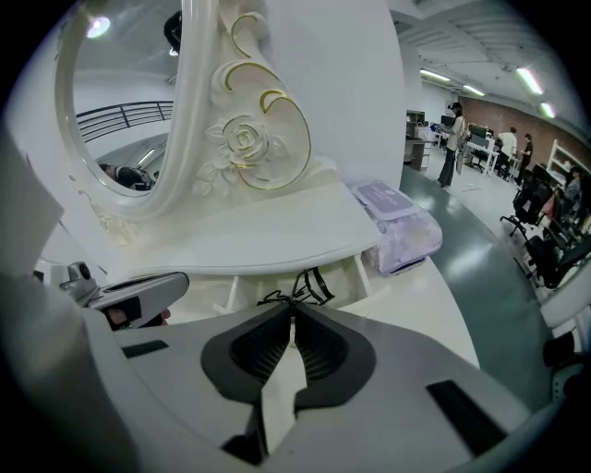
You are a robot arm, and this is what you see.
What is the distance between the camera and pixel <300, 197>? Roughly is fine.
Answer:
21 centimeters
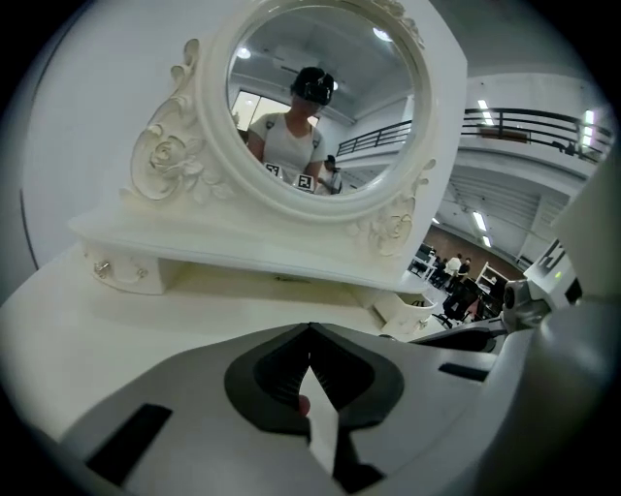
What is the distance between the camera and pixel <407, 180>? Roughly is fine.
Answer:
30 centimeters
